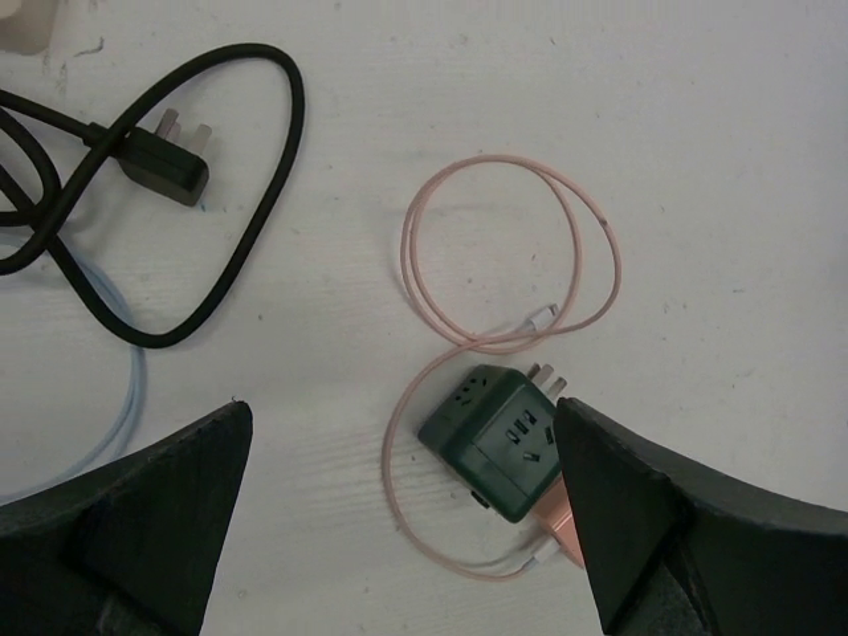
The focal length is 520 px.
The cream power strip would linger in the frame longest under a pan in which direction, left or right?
left
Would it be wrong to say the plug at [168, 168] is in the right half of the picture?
yes
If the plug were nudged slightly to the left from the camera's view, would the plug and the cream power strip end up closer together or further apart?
closer together
